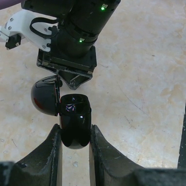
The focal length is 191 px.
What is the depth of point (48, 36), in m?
0.290
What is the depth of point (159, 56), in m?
0.453
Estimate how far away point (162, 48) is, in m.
0.466
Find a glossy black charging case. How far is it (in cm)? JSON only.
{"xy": [75, 116], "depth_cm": 12.1}
